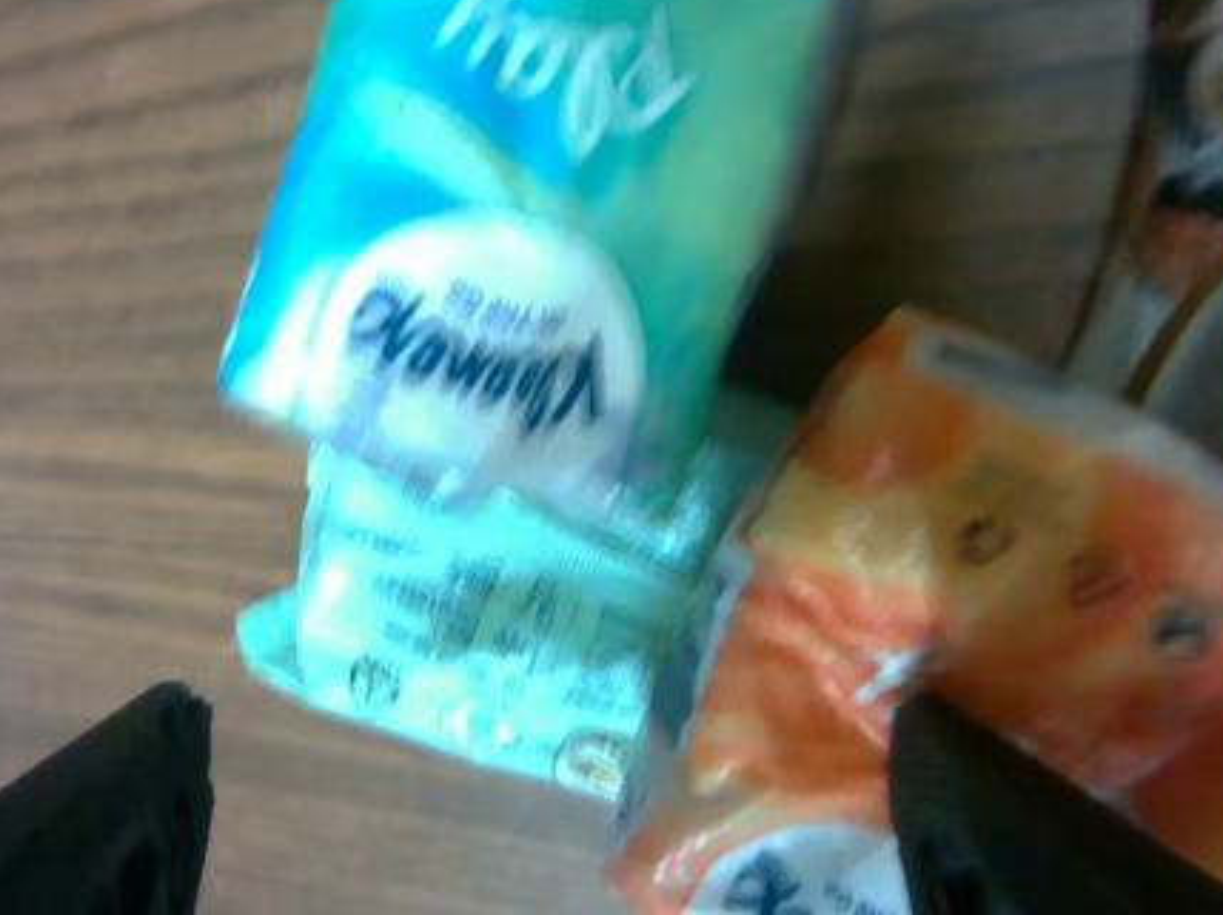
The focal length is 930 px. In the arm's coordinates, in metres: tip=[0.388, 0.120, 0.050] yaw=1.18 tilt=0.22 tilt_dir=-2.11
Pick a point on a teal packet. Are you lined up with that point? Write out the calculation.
Teal packet: at (471, 628)
Spot straight below the gripper: (626, 563)
Gap right in the image ≈ -0.022 m
Gap up in the image ≈ -0.013 m
Image right, in the arm's axes = (cos(yaw), sin(yaw)) = (cos(1.18), sin(1.18)) = (0.381, 0.925)
Image up, in the arm's axes = (-sin(yaw), cos(yaw)) = (-0.925, 0.381)
Move = gap right × image right + gap up × image up = -0.022 × (0.381, 0.925) + (-0.013) × (-0.925, 0.381) = (0.004, -0.025) m
Goal = tip + move = (0.388, 0.120) + (0.004, -0.025) = (0.392, 0.095) m
Distance to move = √(0.004² + (-0.025)²) = 0.025 m
Lined up (within 0.02 m)? 0.025 ≥ 0.02, so no
